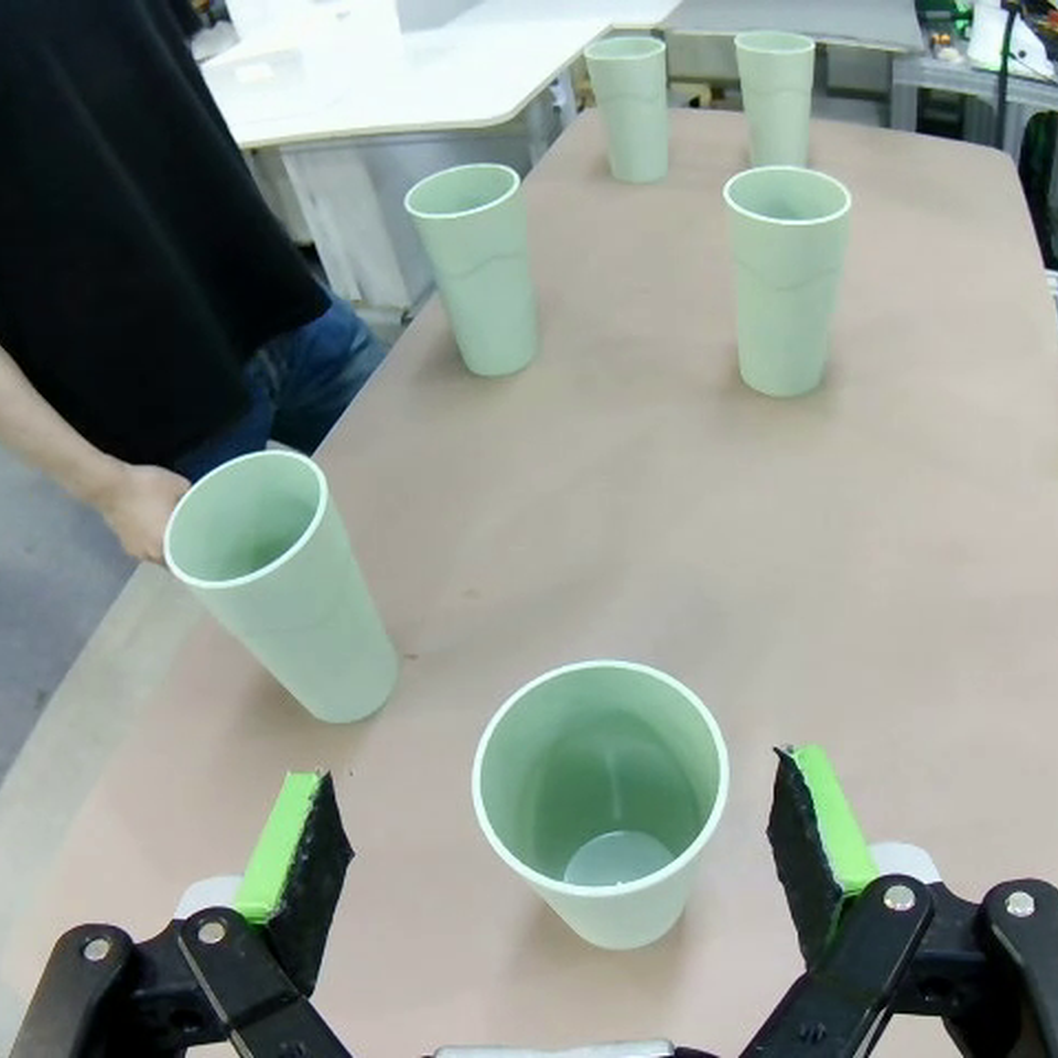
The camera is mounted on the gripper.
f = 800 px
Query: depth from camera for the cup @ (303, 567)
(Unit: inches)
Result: Around 14.5 inches.
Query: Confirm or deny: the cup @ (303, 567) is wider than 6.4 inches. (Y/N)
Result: N.
